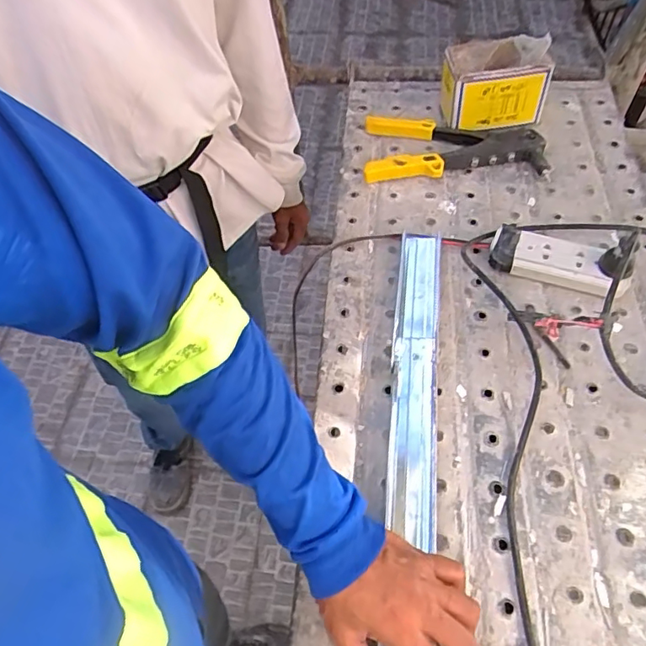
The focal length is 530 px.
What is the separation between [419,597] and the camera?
38.3cm

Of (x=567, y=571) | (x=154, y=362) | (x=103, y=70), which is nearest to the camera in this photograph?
(x=154, y=362)

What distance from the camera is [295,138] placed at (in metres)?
0.822

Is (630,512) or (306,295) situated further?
(306,295)

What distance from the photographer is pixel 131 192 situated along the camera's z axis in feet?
1.016

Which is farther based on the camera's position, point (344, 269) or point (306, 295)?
point (306, 295)

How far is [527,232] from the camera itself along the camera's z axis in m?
0.641

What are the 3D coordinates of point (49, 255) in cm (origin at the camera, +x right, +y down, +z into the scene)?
(-12.8, -3.1, 25.2)

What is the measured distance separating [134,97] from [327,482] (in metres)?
0.473

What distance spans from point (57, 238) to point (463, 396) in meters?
0.412

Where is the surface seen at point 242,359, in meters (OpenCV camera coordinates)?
(-0.055, 0.025, 0.367)

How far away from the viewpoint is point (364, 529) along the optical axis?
0.412 metres

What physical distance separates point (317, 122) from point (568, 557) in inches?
92.36

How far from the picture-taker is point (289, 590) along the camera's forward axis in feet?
4.069

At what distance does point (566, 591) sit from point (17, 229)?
471 millimetres

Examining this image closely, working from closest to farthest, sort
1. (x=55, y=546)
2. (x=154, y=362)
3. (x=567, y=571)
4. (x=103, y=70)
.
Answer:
(x=55, y=546)
(x=154, y=362)
(x=567, y=571)
(x=103, y=70)

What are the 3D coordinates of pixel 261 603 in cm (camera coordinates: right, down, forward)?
(-14.5, 66.6, 123.2)

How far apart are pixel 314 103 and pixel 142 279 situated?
7.682ft

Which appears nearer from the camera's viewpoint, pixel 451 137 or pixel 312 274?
pixel 451 137

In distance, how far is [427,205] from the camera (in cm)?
70.1

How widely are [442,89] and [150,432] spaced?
39.09 inches

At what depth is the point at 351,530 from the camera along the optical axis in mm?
399

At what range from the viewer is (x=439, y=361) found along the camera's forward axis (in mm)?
552
